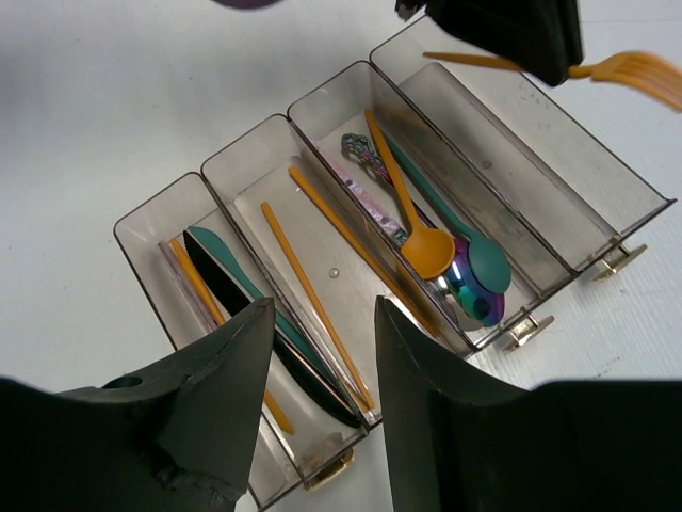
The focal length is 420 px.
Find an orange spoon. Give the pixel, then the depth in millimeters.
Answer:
(426, 251), 306 millimeters

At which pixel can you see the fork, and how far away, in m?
[638,73], 0.206 m

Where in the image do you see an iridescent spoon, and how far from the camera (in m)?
[469, 298], 0.302 m

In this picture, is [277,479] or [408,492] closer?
[408,492]

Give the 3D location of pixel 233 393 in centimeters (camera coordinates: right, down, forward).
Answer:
(-2.5, 3.0, 9.6)

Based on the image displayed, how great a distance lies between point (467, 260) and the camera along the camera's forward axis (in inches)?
11.99

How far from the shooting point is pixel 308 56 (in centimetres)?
40.8

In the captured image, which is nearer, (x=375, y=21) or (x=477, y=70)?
(x=477, y=70)

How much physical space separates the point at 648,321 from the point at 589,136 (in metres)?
0.141

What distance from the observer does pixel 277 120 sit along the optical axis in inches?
12.67

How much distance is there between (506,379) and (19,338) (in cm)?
40.6

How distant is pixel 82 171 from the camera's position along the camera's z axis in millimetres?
404

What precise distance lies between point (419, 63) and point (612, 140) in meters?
0.176

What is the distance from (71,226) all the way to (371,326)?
0.967 ft

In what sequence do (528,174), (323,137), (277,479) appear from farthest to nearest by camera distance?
(323,137) → (528,174) → (277,479)

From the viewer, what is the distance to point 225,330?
109 mm

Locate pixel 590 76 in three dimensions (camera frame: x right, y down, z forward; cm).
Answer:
(13.3, -9.9, 22.0)

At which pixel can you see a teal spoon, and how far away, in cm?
(487,264), 30.5 cm

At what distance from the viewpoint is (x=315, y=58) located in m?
0.406

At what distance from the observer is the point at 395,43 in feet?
1.099

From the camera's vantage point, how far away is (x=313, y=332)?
0.326 meters
